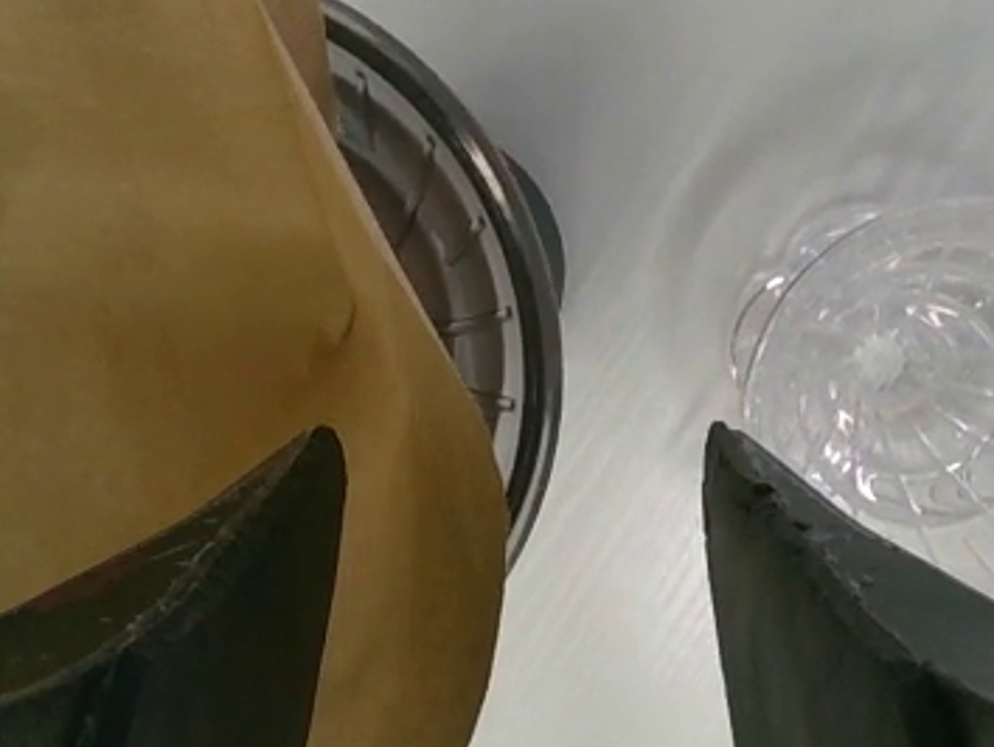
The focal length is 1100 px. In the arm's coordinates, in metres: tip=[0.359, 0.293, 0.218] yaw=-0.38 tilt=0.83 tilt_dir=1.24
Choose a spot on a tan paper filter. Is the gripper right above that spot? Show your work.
Tan paper filter: pixel (54, 141)
Going straight down, the gripper lands at: (558, 339)
Offset right in the image ≈ -0.052 m
Offset up in the image ≈ 0.039 m
Image right, in the arm's axes = (cos(yaw), sin(yaw)) = (cos(-0.38), sin(-0.38)) = (0.929, -0.371)
Image up, in the arm's axes = (-sin(yaw), cos(yaw)) = (0.371, 0.929)
Move = offset right × image right + offset up × image up = -0.052 × (0.929, -0.371) + 0.039 × (0.371, 0.929) = (-0.034, 0.056) m
Goal = tip + move = (0.359, 0.293) + (-0.034, 0.056) = (0.325, 0.349) m
Distance to move = √((-0.034)² + 0.056²) = 0.066 m
Lined up (within 0.02 m)? 0.066 ≥ 0.02, so no
